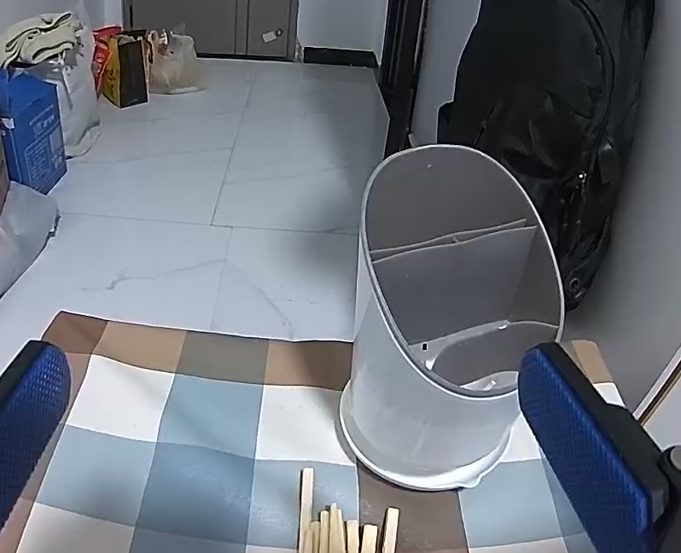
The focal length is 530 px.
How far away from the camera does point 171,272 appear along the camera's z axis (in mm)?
1063

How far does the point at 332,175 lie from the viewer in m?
1.467

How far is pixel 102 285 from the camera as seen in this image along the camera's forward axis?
3.274ft

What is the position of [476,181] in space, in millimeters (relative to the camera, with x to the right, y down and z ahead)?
(77, -51, 284)

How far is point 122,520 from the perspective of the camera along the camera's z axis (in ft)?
0.842

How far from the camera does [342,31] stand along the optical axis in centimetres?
226.6

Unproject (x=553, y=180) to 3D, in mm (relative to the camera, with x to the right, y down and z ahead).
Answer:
(197, -82, 449)

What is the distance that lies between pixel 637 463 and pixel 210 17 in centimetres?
254.9

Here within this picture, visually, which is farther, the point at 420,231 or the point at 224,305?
the point at 224,305

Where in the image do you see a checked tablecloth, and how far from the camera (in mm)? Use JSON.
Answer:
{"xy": [165, 439], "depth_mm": 306}

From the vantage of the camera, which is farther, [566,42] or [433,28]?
[433,28]

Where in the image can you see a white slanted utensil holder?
(451,328)

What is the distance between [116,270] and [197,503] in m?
0.867

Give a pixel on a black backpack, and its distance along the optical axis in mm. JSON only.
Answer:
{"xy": [550, 98], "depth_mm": 410}

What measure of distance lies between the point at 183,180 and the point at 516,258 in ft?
4.005

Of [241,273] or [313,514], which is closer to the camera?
[313,514]

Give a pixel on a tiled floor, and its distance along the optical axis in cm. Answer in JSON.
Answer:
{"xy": [225, 166], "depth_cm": 144.4}

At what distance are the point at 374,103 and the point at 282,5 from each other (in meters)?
0.727

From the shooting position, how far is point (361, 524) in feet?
0.919

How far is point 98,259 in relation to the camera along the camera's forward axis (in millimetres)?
1056

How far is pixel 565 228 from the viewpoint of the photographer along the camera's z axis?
1.563 ft
